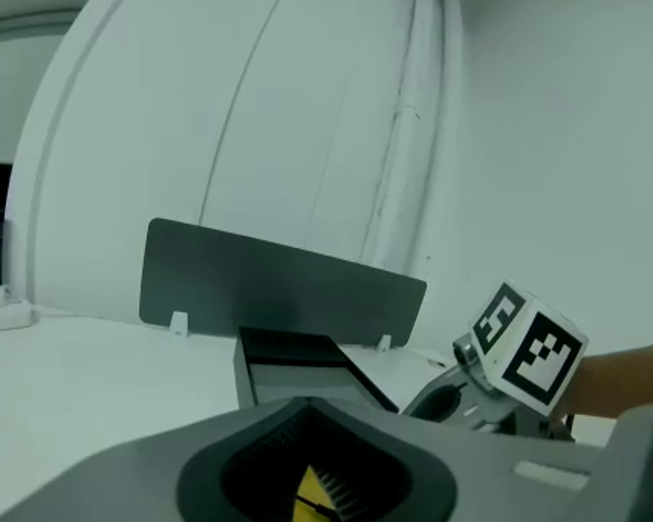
Operator: which is nearer, the point at (178,355) or the dark divider panel at (276,282)
Robot: The point at (178,355).
Operator: The point at (459,199) is how far from the camera? In centimetres, please.
Robot: About 90.6 centimeters.
Operator: So how much further back is the point at (461,322) than the point at (321,381), then? In centimetres, please.
Robot: About 47.6 centimeters.
